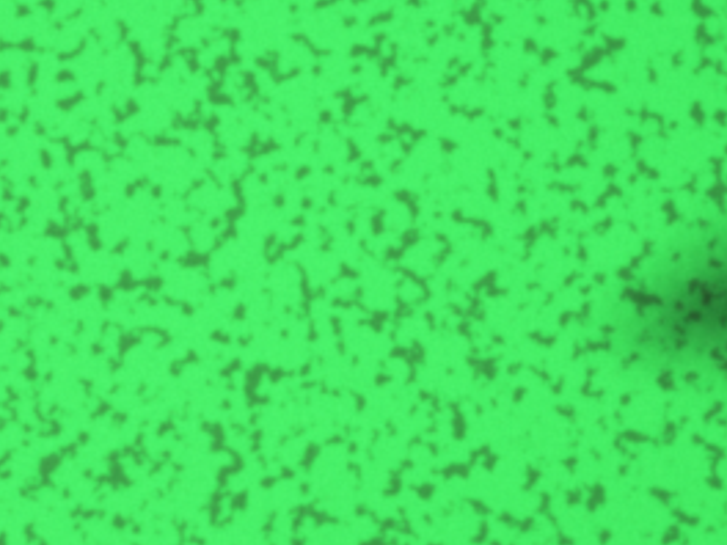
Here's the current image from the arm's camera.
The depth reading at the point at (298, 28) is 26.2 centimetres.
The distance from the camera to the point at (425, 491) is 27.4 centimetres.
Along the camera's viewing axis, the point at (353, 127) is 26.4 centimetres out.
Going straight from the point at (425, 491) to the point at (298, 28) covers 11.3 centimetres.
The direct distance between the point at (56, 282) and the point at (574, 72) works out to 13.1 centimetres.
